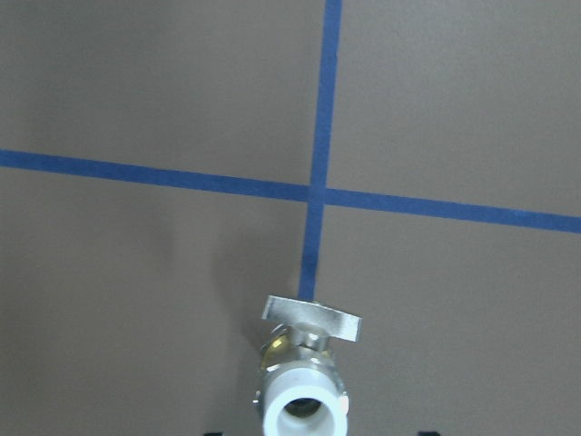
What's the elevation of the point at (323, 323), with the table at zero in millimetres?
52
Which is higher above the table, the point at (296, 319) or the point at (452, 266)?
point at (296, 319)
